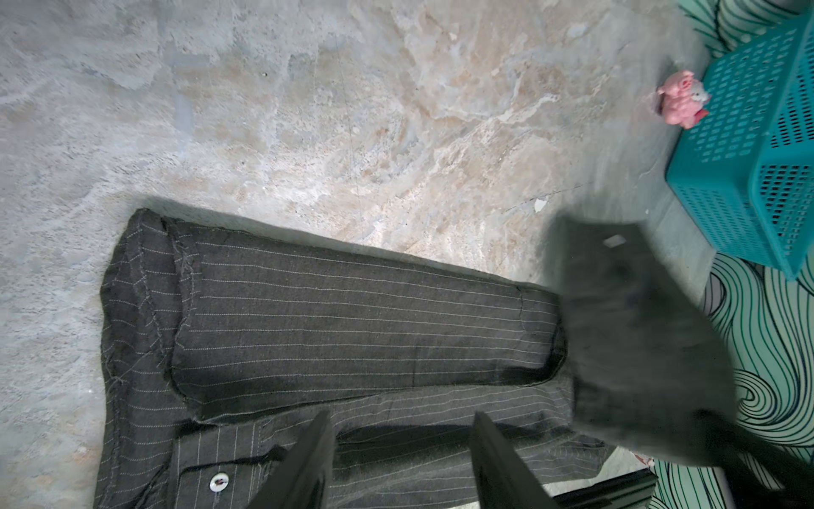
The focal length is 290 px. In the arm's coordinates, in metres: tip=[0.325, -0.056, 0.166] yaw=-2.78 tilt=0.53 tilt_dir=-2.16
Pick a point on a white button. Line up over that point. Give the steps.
White button: at (218, 481)
Spot straight below the gripper: (316, 296)
Error right in the image ≈ -0.077 m
Error up in the image ≈ -0.118 m
Image right, in the arm's axes = (cos(yaw), sin(yaw)) = (cos(-2.78), sin(-2.78)) = (-0.935, -0.354)
Image up, in the arm's axes = (-sin(yaw), cos(yaw)) = (0.354, -0.935)
Move = error right × image right + error up × image up = -0.077 × (-0.935, -0.354) + (-0.118) × (0.354, -0.935) = (0.030, 0.138) m
Target = tip + move = (0.325, -0.056) + (0.030, 0.138) = (0.355, 0.082) m
Distance to move = √(0.030² + 0.138²) = 0.141 m
Lined up already (within 0.02 m)? 0.141 ≥ 0.02, so no
